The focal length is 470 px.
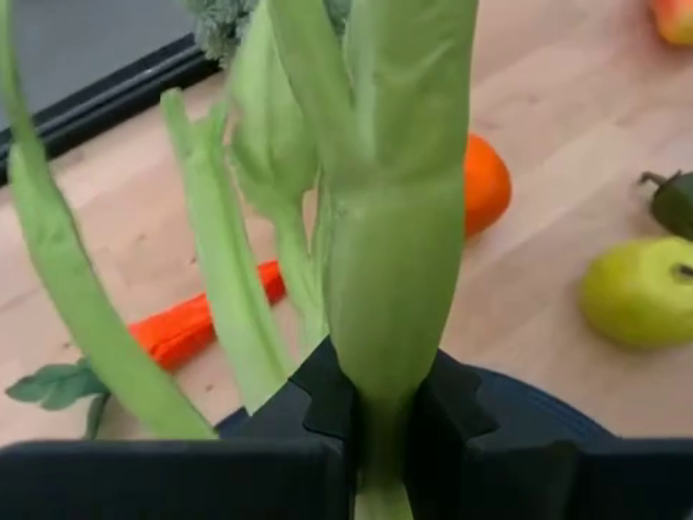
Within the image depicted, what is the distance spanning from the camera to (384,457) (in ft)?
0.27

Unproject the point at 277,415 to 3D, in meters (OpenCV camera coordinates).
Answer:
(-0.010, 0.021, 0.064)

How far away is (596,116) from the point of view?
402 mm

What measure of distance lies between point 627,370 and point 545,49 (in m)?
0.29

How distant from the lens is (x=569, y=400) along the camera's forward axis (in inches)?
12.11

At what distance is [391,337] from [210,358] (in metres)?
0.28

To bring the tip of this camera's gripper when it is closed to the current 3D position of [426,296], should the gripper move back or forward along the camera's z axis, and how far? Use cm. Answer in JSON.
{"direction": "back", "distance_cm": 3.8}

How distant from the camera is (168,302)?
0.35 m

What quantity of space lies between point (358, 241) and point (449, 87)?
0.02 meters

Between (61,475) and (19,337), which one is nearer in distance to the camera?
(61,475)

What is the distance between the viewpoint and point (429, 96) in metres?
0.06

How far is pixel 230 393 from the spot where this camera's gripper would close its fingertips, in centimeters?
23.7

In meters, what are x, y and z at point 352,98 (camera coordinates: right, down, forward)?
(0.001, -0.023, 0.066)

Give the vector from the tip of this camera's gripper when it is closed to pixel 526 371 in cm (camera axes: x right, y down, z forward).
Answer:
(11.4, 5.5, 20.7)

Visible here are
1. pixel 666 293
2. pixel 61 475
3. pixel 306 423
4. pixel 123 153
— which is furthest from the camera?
pixel 123 153

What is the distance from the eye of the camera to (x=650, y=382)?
0.31 meters

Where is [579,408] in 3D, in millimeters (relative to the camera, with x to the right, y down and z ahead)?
(150, 95, 306)

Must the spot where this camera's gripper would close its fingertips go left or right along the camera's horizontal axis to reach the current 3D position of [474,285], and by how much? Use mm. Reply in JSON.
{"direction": "right", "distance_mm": 87}

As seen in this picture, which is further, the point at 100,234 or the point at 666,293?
the point at 100,234

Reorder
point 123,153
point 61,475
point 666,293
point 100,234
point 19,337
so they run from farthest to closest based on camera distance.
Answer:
point 123,153 > point 100,234 > point 19,337 > point 666,293 > point 61,475

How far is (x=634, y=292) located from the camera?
28.0 centimetres

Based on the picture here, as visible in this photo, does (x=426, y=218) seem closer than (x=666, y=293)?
Yes

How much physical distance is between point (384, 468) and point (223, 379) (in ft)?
0.85

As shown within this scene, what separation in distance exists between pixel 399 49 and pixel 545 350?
0.996 ft

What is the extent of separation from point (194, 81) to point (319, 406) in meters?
0.44

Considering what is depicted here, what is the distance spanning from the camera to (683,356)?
1.040 ft

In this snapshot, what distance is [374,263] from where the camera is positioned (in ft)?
0.23
